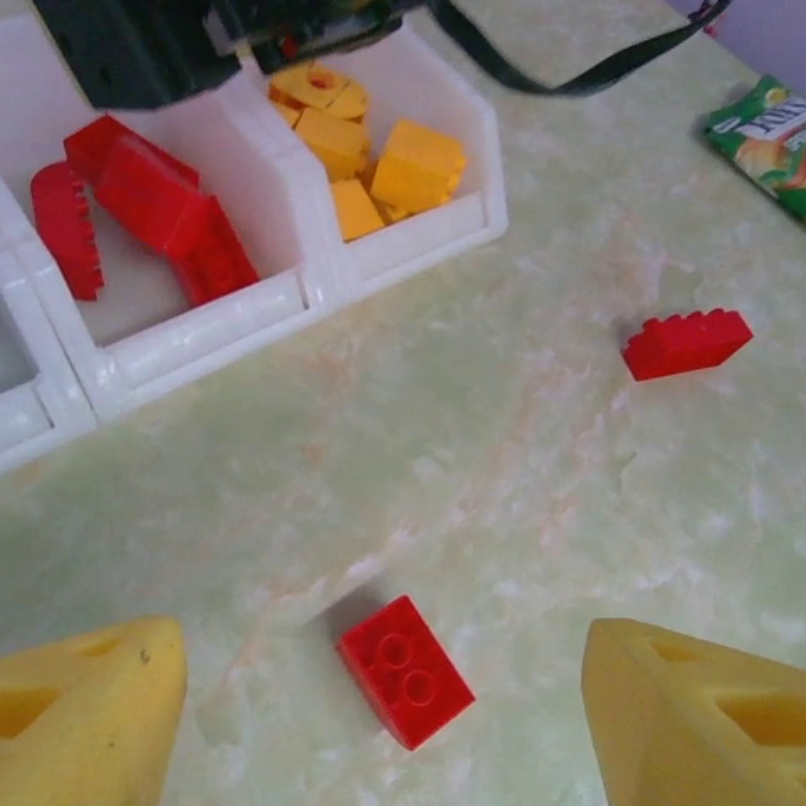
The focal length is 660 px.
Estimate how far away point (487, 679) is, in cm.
27.8
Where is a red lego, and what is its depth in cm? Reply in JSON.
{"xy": [415, 689], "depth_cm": 25.1}
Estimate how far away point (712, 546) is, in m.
0.334
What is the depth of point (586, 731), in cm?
27.6
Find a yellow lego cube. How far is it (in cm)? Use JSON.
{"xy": [422, 163], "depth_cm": 34.2}
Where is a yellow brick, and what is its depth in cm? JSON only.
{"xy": [360, 219], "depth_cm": 34.5}
